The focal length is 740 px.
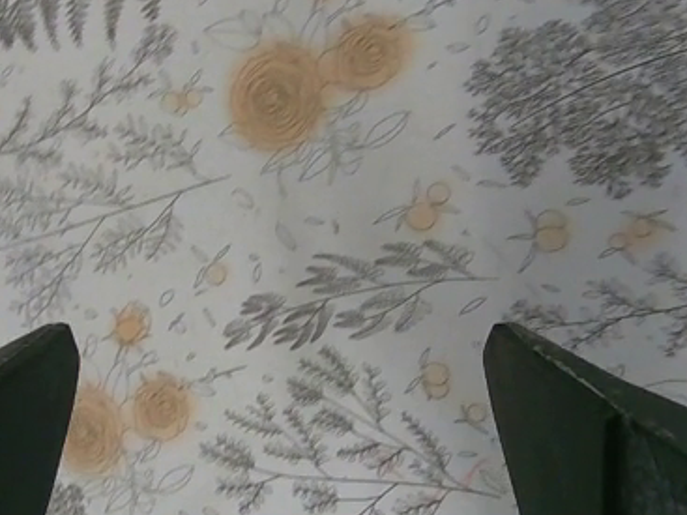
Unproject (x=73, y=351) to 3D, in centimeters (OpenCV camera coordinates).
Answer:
(-5.5, 1.9, 14.7)

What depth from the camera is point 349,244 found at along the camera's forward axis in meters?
0.291

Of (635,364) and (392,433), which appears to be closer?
(635,364)

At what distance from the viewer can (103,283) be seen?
1.054 feet

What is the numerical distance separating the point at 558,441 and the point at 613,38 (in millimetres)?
194

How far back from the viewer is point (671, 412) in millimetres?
99

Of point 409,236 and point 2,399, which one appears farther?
point 409,236

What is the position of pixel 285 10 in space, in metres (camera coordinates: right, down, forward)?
(-0.024, -0.101, 0.298)

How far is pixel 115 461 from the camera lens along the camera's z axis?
0.320 metres

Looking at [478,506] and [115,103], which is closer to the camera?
[478,506]

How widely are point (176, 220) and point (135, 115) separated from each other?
0.168 ft

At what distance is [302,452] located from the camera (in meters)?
0.296

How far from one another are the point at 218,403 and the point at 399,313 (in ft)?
0.285

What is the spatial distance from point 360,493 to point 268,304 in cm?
8.3

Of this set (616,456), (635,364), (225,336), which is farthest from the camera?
(225,336)

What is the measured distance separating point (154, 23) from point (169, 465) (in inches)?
7.58

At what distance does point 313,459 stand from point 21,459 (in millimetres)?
188

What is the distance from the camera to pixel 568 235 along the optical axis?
0.269 meters

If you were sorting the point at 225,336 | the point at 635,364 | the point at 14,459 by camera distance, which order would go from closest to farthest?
1. the point at 14,459
2. the point at 635,364
3. the point at 225,336

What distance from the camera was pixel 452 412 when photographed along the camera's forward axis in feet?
0.920

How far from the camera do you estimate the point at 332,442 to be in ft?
0.962

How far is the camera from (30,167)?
1.090ft

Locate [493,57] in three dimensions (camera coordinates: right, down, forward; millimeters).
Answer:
(55, -74, 276)
